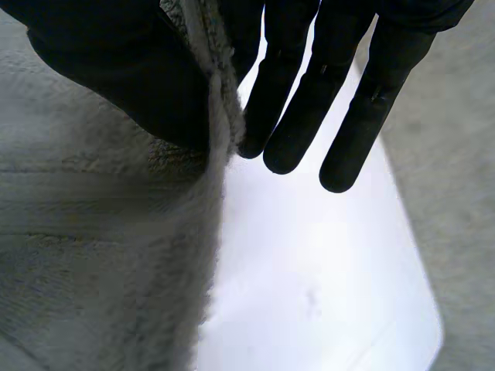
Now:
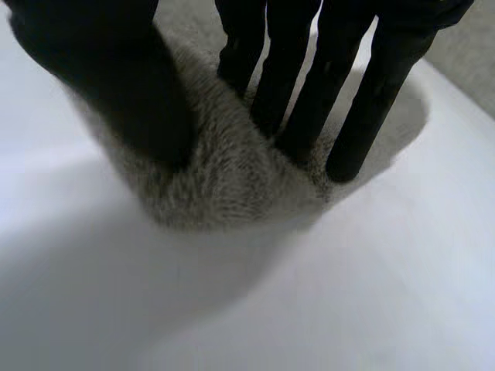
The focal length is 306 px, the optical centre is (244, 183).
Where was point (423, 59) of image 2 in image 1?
hidden
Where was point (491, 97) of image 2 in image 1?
[395, 148]
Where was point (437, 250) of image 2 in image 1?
[228, 247]
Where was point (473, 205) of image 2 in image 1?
[288, 227]
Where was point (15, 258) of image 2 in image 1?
out of view
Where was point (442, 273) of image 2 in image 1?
[219, 259]
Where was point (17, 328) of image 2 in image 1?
out of view
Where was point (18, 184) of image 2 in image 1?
out of view
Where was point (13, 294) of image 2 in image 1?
out of view
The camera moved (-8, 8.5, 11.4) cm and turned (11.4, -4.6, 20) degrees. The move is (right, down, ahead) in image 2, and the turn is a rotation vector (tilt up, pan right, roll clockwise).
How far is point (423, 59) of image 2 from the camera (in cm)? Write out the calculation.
In image 1: hidden, so can't triangulate
Estimated depth: about 58.6 cm
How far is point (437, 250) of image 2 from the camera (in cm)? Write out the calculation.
In image 1: (228, 247)
Lens distortion: small
With the camera's turn undone = (228, 247) rotated by (-11.4, 4.6, -20) degrees = (287, 311)
Shift in x = 287 - 437 = -150 px
Pixels from centre = 287 - 244 = 43 px
Depth = (focal length * move right - pixels from centre * move ahead) / shift = (306 * (-8) - 43 * 11.4) / (-150) = (-2448 - 490.2) / (-150) = -2938.2 / (-150) = 19.6 cm
